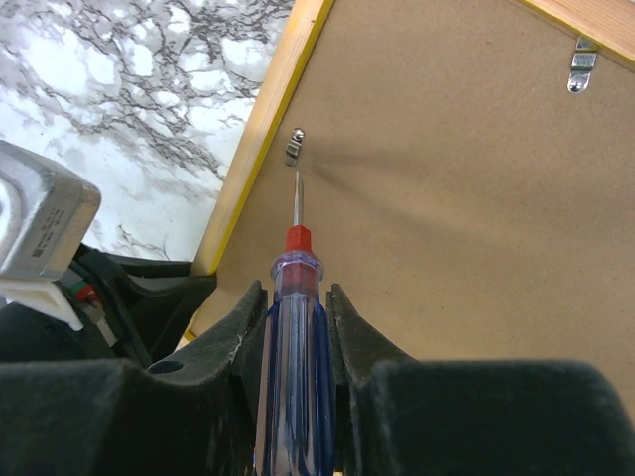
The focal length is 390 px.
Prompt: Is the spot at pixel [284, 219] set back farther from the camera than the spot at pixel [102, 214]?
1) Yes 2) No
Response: 2)

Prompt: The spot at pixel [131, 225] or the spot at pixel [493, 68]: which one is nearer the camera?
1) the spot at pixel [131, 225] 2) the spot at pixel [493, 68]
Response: 2)

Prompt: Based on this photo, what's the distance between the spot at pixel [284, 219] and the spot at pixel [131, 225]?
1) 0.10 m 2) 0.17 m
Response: 2)

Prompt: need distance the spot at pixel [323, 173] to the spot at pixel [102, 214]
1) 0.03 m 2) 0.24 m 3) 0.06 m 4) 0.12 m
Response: 2)

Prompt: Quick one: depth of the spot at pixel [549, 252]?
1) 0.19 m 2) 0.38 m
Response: 1)

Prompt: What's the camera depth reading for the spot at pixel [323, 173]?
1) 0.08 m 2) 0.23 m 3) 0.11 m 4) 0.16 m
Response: 2)

